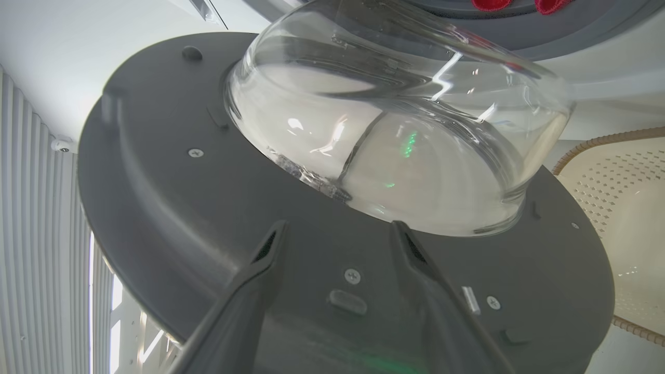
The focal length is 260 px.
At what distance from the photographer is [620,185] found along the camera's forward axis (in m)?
0.34

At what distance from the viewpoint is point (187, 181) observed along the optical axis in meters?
0.13

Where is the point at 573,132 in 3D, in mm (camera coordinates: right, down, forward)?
(454, -97, 464)

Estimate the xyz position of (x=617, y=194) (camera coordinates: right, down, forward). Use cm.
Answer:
(39.9, 1.3, 33.9)

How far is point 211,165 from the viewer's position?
143 millimetres

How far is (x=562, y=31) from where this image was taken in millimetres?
253

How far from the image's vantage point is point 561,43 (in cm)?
25.4

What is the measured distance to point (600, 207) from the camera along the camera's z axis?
348mm

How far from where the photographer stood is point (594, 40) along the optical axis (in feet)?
0.74

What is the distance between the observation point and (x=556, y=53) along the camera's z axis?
0.861 feet

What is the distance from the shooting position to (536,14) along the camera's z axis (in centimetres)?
27.0
